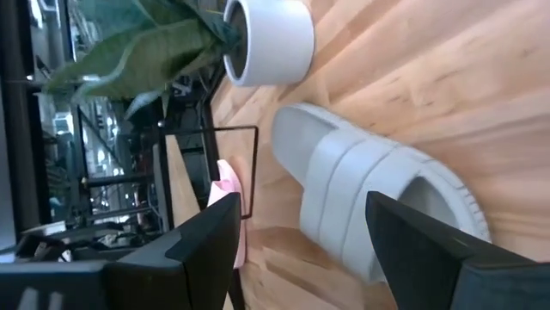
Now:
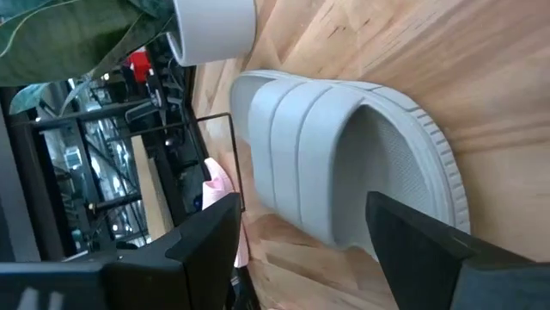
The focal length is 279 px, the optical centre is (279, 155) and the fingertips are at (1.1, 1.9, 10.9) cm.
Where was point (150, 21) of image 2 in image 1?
[219, 45]
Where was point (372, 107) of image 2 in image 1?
[427, 179]
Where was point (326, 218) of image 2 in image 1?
[370, 259]
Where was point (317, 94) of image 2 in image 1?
[380, 156]
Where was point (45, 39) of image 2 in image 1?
[142, 58]
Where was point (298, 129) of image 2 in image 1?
[361, 180]
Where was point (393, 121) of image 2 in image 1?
[443, 196]
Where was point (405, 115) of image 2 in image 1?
[453, 192]
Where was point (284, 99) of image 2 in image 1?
[348, 152]
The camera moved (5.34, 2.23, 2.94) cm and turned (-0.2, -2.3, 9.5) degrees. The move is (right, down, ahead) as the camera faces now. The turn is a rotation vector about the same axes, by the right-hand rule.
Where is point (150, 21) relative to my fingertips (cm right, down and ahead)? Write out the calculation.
Match in image 1: (219, 45)
Lens distortion: small
Without the rotation = (219, 45) rotated by (0.2, 2.3, -9.5) degrees = (213, 55)
Parallax in x = 213 - 150 = 63 px
Pixels from centre = 213 - 279 = -66 px
Depth = (focal length * move right - pixels from centre * move ahead) / parallax = (279 * 5.34 - (-66) * 2.94) / 63 = (1489.86 - (-194.04)) / 63 = 1683.9 / 63 = 26.7 cm
Right of the camera ~ -12.5 cm
Down from the camera ~ -12.9 cm
Offset = (right, down, depth) - fingertips = (-12.5, -12.9, 26.7) - (1.1, 1.9, 10.9) = (-13.6, -14.8, 15.8) cm
Between the fingers? no
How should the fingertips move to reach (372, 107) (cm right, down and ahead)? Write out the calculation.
Match in image 1: (427, 179)
Lens distortion: small
Without the rotation = (427, 179) rotated by (0.2, 2.3, -9.5) degrees = (444, 152)
Parallax in x = 444 - 372 = 72 px
Pixels from centre = 444 - 279 = 165 px
Depth = (focal length * move right - pixels from centre * move ahead) / parallax = (279 * 5.34 - 165 * 2.94) / 72 = (1489.86 - 485.1) / 72 = 1004.76 / 72 = 14.0 cm
Right of the camera = (x - centre x) * depth / focal length = (372 - 279) * 14.0 / 279 = 4.7 cm
Down from the camera = (y - centre y) * depth / focal length = (107 - 155) * 14.0 / 279 = -2.4 cm
Offset = (right, down, depth) - fingertips = (4.7, -2.4, 14.0) - (1.1, 1.9, 10.9) = (3.6, -4.3, 3.1) cm
Between the fingers? no
